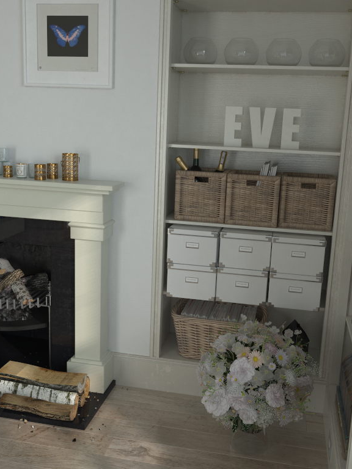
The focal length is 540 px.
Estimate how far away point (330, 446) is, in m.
2.451
